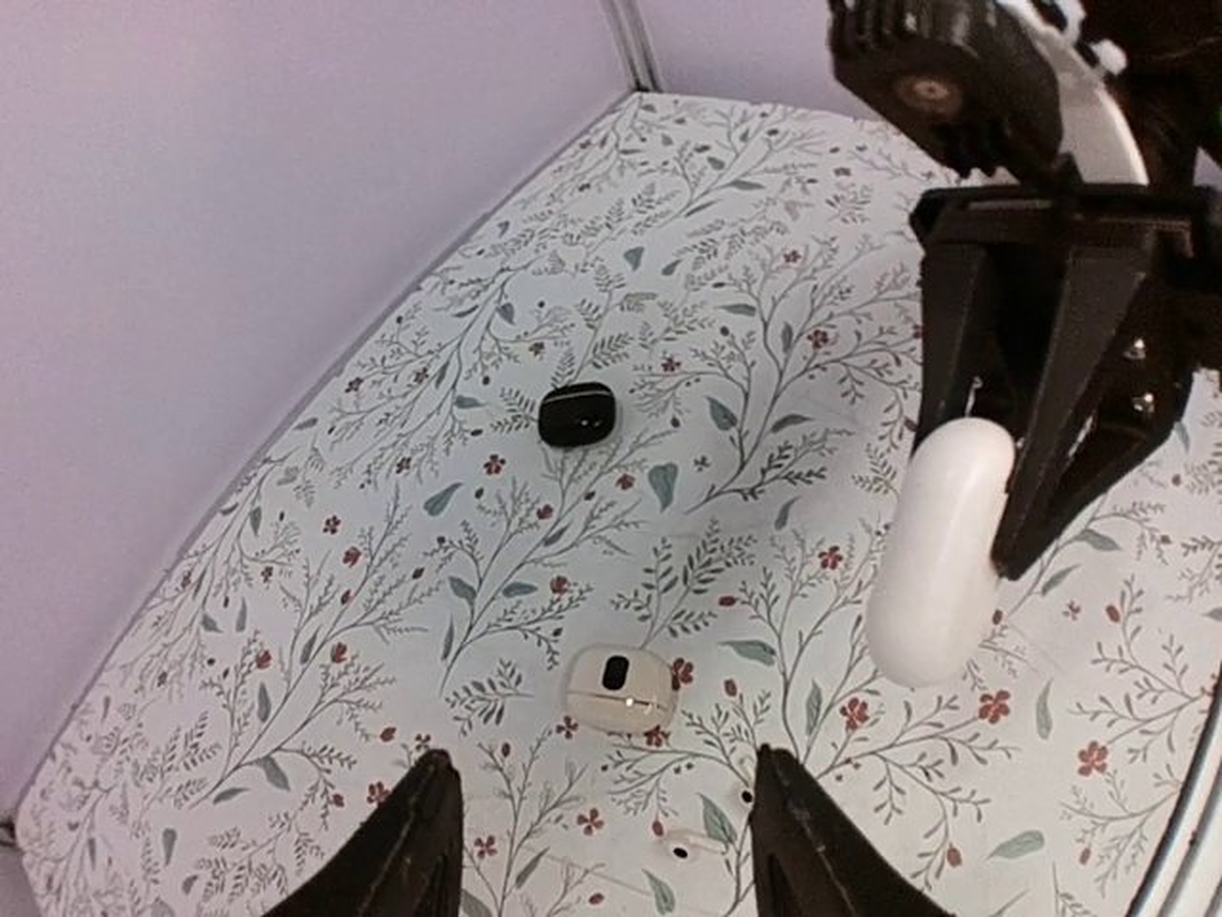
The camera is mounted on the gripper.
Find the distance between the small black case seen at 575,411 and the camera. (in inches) 16.8
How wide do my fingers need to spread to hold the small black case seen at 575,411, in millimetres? 52
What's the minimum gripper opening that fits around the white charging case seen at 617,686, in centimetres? 5.7
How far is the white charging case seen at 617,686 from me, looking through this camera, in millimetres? 316
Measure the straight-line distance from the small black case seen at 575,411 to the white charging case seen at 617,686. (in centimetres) 18.5
